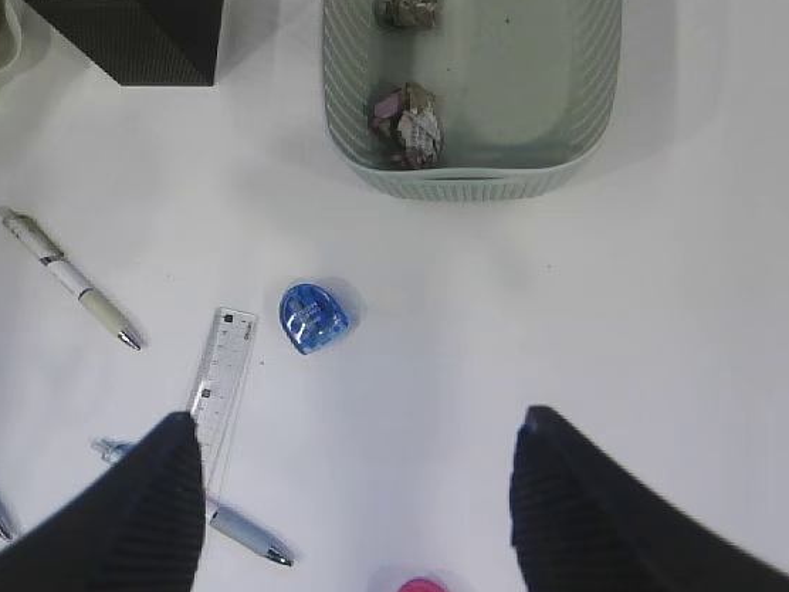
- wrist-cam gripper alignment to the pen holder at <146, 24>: 11.4 cm to the left; 4.0 cm up
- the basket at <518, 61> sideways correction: 11.3 cm to the right
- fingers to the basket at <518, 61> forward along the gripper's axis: 36.3 cm
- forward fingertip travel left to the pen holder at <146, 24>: 34.1 cm
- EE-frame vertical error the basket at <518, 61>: 1.6 cm up
